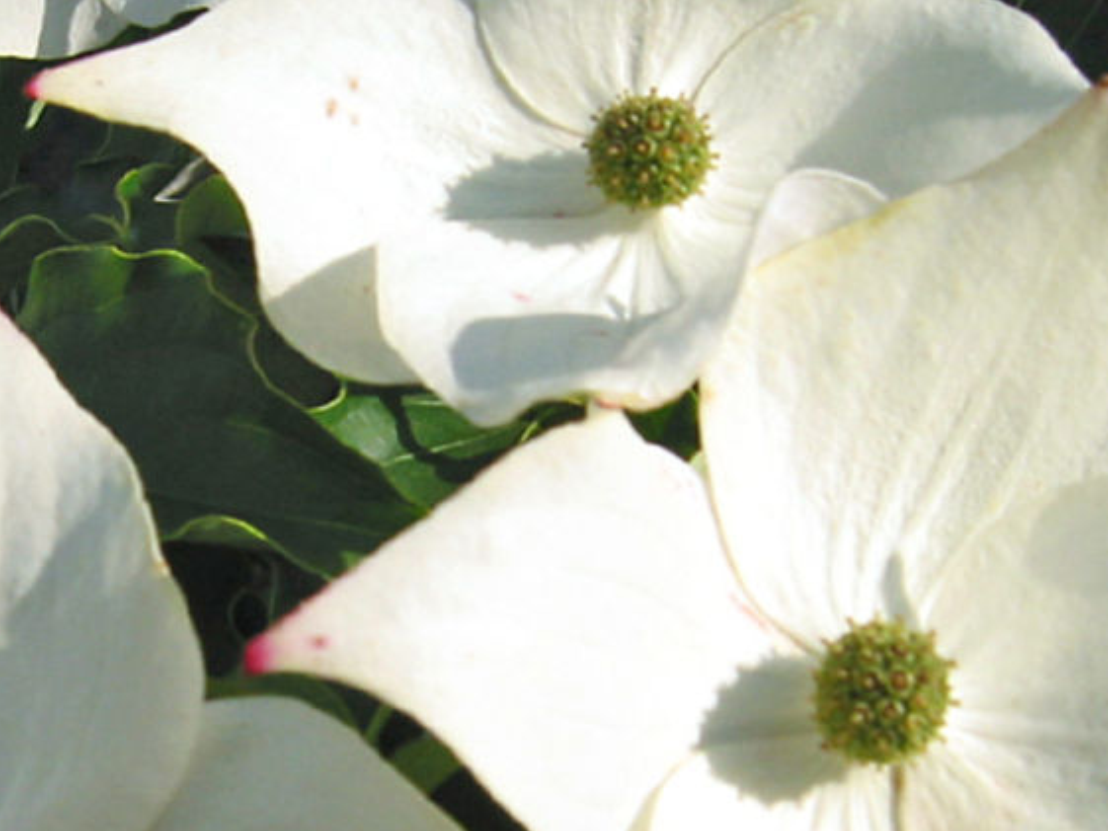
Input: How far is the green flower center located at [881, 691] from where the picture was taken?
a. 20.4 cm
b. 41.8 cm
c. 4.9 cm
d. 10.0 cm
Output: a
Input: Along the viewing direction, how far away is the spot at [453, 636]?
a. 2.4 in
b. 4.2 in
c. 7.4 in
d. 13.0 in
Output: c
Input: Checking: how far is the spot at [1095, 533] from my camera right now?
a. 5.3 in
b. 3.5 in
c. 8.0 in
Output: c
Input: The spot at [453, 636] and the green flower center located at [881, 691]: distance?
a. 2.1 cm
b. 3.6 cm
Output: b
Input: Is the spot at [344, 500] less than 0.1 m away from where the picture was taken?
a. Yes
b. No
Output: b
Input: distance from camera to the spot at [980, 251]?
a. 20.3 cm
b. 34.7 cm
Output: a
